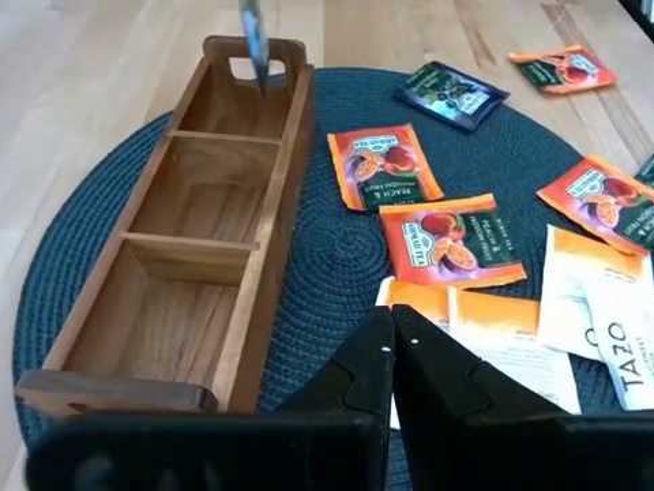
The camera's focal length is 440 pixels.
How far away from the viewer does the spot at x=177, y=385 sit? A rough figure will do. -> Approx. 16 centimeters
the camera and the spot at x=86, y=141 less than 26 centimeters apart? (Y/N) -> N
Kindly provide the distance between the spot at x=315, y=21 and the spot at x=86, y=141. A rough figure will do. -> Approx. 25 centimeters
